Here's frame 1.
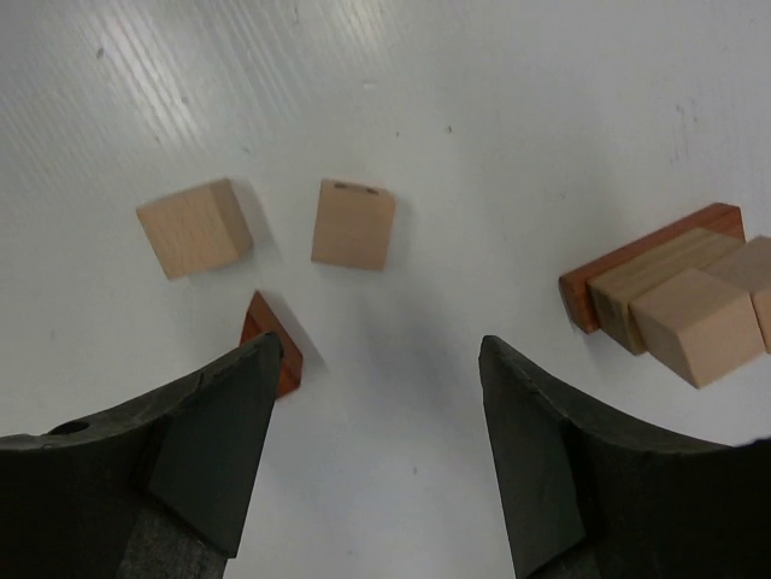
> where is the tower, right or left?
right
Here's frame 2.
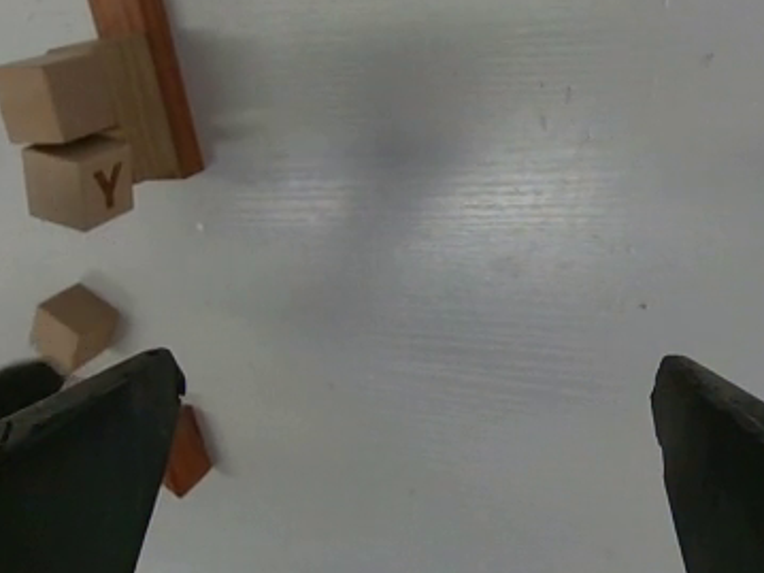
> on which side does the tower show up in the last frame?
left
